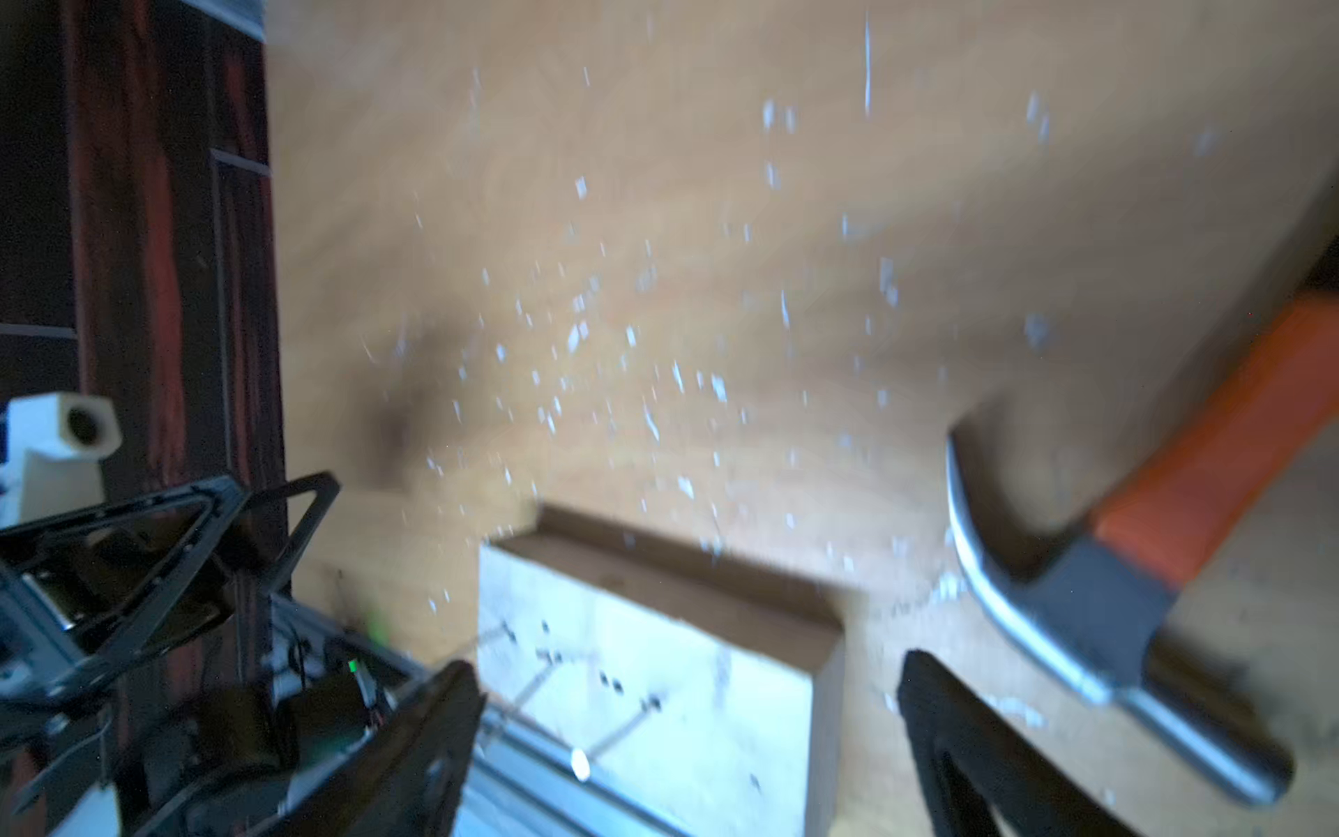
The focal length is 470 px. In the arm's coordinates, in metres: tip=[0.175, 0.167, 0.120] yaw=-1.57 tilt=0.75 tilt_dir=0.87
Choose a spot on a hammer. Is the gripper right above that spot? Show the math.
Hammer: at (1087, 601)
Spot straight below the gripper: (848, 547)
Error right in the picture ≈ 0.072 m
Error up in the picture ≈ 0.000 m
Picture right, in the arm's axes = (cos(yaw), sin(yaw)) = (cos(-1.57), sin(-1.57)) = (0.001, -1.000)
Picture up, in the arm's axes = (-sin(yaw), cos(yaw)) = (1.000, 0.001)
Move = error right × picture right + error up × picture up = 0.072 × (0.001, -1.000) + 0.000 × (1.000, 0.001) = (0.000, -0.072) m
Target = tip + move = (0.175, 0.167) + (0.000, -0.072) = (0.175, 0.095) m
Length of the move = √(0.000² + (-0.072)²) = 0.072 m
Lined up (within 0.02 m)? 0.072 ≥ 0.02, so no
